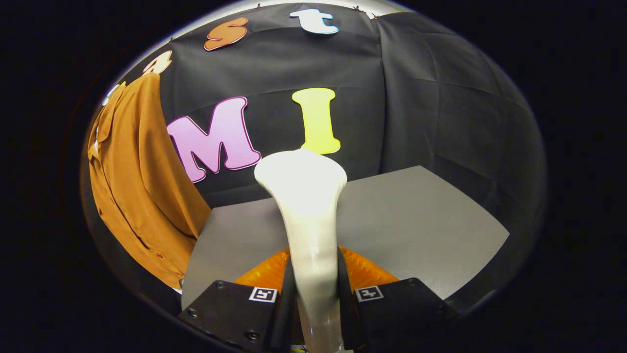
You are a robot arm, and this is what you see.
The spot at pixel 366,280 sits 0.081 m from the camera.
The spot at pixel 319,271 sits 0.101 m from the camera.
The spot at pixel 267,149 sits 0.595 m from the camera.
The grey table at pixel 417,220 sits 0.209 m from the camera.
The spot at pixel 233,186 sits 0.630 m from the camera.
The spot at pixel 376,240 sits 0.195 m from the camera.
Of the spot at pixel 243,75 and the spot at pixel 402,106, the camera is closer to the spot at pixel 243,75.
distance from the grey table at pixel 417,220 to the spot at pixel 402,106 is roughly 0.628 m
